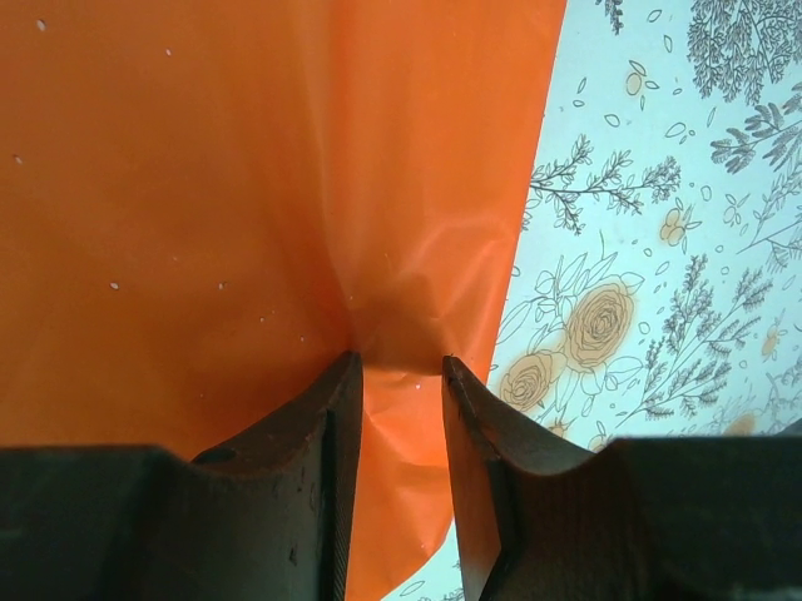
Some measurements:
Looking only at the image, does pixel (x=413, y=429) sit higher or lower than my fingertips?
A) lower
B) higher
A)
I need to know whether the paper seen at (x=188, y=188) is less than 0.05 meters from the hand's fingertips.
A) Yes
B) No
B)
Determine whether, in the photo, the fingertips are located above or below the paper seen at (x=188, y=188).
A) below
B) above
A)
